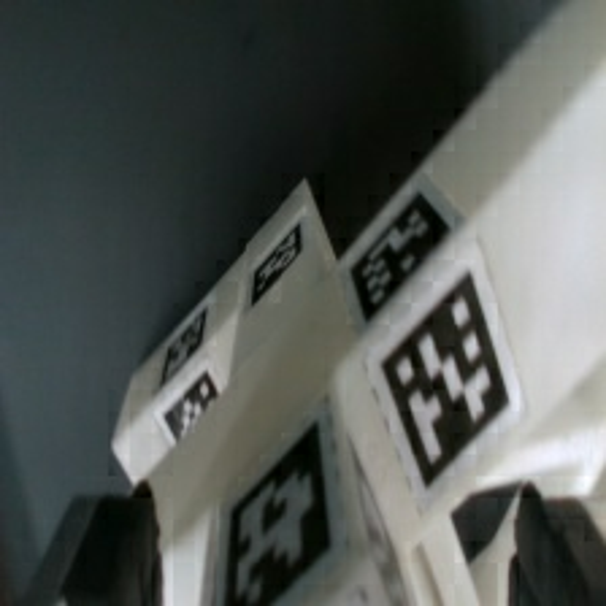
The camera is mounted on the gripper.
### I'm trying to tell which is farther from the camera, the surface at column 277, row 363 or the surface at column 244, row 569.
Farther: the surface at column 277, row 363

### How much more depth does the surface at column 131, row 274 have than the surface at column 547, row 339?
The surface at column 131, row 274 is 96mm farther back.

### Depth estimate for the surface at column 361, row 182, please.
Close to 180mm.

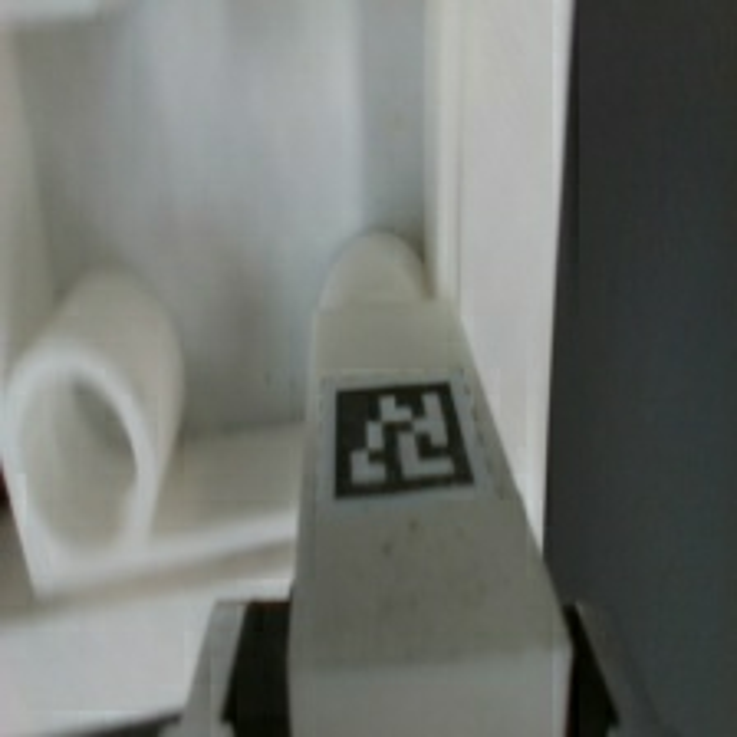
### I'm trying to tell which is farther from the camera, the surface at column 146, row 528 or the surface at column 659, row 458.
Farther: the surface at column 659, row 458

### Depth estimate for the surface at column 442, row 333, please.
Close to 98mm.

